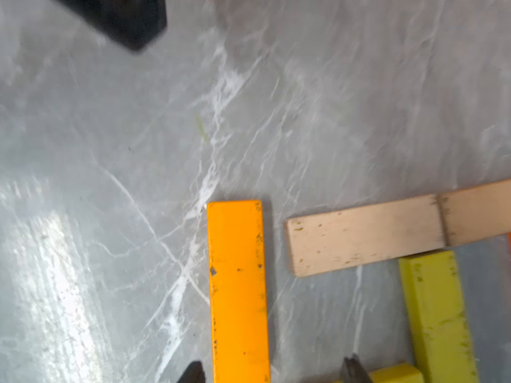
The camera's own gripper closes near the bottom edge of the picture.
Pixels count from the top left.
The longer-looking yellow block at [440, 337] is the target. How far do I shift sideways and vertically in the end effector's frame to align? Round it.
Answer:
Right: 0.09 meters and down: 0.06 meters.
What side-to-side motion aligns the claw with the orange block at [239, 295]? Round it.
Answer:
Left: 0.02 meters.
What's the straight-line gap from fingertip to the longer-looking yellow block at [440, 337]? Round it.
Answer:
Approximately 0.13 meters.
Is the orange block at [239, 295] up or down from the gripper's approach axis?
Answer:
Down.
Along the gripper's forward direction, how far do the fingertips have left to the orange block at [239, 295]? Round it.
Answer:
Approximately 0.06 meters.
